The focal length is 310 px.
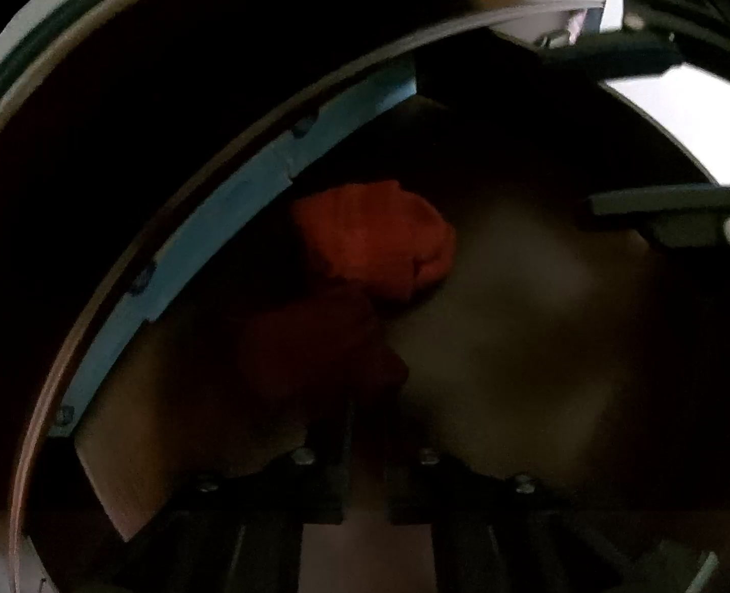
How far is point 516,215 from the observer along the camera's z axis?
0.526 ft

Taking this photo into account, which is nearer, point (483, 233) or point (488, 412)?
point (488, 412)

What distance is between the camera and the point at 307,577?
10.4 cm

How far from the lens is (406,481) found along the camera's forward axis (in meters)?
0.073

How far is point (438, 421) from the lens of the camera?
0.421 ft

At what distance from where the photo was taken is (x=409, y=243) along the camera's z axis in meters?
0.130

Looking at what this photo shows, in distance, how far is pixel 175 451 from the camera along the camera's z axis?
0.439ft

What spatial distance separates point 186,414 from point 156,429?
2.7 cm

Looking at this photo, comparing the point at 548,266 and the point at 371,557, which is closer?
the point at 371,557

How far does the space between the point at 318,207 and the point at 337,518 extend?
0.121m

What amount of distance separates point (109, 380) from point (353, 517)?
0.592 feet

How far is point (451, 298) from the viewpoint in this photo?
0.145 metres

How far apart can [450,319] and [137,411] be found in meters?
0.190

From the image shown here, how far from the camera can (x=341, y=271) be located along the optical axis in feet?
0.421

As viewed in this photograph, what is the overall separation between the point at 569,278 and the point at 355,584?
0.195m

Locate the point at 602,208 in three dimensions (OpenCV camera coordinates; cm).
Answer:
(14.6, -5.8, 14.5)

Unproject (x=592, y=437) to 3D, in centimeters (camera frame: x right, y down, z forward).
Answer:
(11.6, 6.9, 11.3)

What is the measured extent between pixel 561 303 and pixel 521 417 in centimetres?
6.3

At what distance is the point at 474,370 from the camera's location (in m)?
0.134

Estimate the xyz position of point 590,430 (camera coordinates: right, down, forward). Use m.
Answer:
(0.115, 0.065, 0.115)

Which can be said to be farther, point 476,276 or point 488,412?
point 476,276
